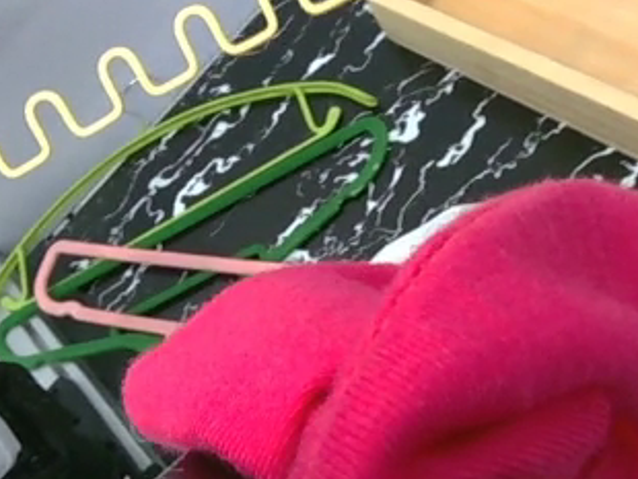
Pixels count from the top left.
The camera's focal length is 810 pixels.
Distance from the spot at pixel (54, 25) to the red shirt at (587, 348), in centimetres? Digits only.
Answer:
74
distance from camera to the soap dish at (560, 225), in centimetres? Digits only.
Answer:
Soap dish not visible
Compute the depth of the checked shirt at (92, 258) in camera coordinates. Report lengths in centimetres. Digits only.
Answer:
Not visible
